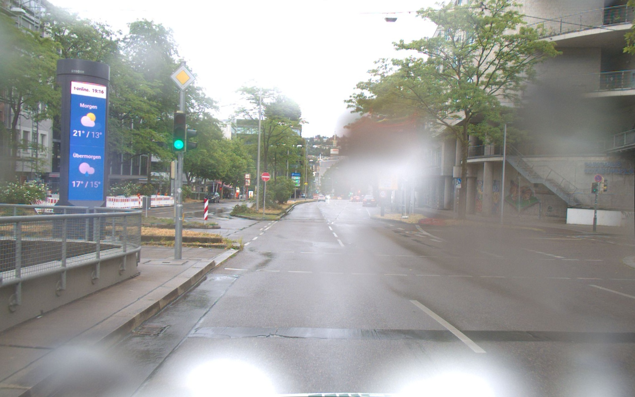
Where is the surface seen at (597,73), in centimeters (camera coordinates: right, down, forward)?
(2099, -889, 4082)

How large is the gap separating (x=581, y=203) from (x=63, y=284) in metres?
39.3

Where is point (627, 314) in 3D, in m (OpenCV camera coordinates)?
(4.38, 1.63, 7.68)

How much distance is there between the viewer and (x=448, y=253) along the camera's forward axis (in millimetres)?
16277

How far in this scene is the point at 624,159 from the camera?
37202 millimetres

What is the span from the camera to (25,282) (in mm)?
5507

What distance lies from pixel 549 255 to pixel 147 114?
45.3m

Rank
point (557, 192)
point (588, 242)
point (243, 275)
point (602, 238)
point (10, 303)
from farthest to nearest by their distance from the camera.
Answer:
point (557, 192)
point (602, 238)
point (588, 242)
point (243, 275)
point (10, 303)

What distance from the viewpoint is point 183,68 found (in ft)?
39.5

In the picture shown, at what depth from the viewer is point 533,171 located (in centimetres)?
4178

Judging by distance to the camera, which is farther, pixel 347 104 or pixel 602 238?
pixel 347 104

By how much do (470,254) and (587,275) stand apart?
4.65 meters

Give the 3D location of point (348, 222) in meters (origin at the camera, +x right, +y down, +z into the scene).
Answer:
(1.62, 1.68, 34.26)

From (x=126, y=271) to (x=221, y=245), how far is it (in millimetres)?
7117

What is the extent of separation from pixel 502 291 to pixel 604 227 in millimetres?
27613

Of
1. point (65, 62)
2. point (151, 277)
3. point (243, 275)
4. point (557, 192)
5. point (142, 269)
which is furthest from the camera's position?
point (557, 192)

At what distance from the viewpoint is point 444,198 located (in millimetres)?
66451

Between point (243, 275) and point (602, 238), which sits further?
point (602, 238)

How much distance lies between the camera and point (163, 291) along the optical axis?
7902mm

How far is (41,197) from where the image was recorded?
114 feet

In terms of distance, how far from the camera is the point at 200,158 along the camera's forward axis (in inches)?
3044

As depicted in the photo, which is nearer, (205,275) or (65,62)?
(205,275)

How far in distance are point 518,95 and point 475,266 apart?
31840 millimetres
